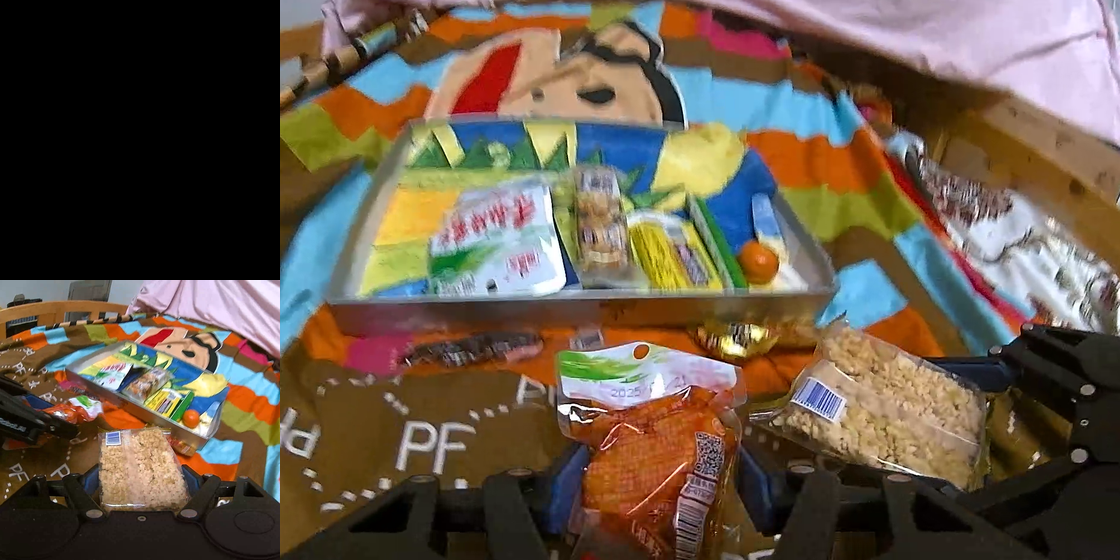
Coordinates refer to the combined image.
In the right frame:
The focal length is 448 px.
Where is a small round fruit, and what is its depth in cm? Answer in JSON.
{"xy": [758, 260], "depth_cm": 32.7}
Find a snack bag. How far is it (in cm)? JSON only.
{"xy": [658, 456], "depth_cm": 13.7}
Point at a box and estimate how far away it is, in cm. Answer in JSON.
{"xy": [716, 241], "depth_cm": 34.1}
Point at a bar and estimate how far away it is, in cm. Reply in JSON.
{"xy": [601, 227], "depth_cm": 29.7}
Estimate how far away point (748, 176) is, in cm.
41.2
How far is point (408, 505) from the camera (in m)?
0.079
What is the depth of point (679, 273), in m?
0.310
